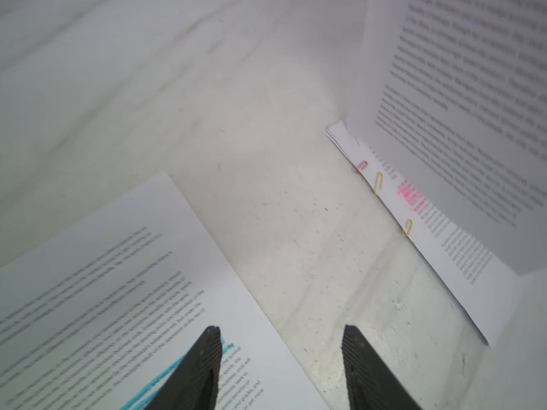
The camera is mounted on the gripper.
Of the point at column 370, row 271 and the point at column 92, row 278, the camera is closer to the point at column 92, row 278.
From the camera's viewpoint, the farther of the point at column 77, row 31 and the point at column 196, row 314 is the point at column 77, row 31.
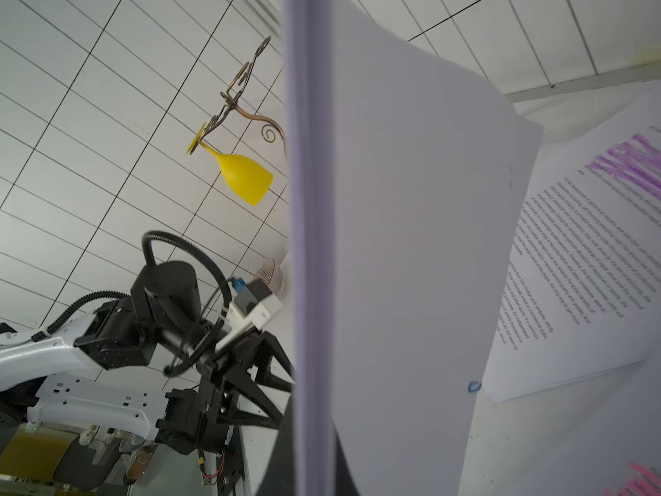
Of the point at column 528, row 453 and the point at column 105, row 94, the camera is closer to the point at column 528, row 453.
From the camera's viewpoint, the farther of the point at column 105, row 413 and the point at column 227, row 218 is the point at column 227, row 218.
